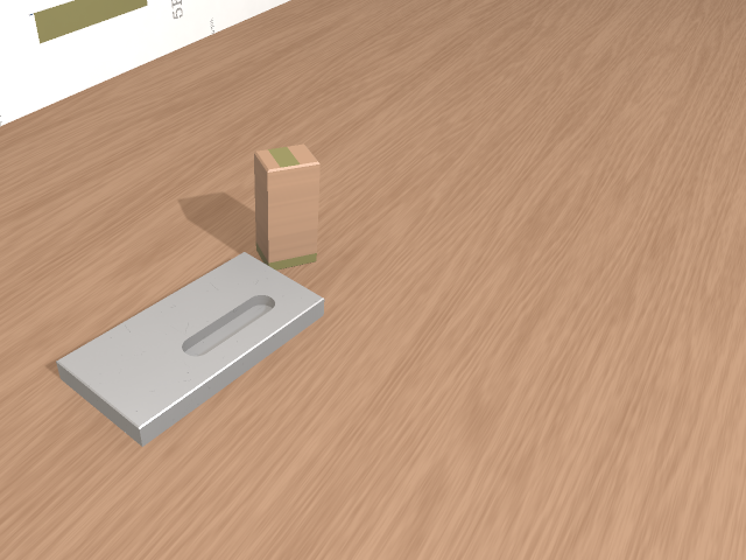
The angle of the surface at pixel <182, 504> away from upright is 90°.
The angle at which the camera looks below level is 38°.
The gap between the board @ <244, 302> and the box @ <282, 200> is 0.005 m.
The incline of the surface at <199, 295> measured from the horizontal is 0°.
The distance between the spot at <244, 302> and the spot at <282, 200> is 0.046 m.
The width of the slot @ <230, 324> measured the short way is 0.011 m.
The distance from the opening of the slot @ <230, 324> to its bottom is 0.005 m.
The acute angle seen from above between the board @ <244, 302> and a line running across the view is 52°.
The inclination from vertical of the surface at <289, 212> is 0°.
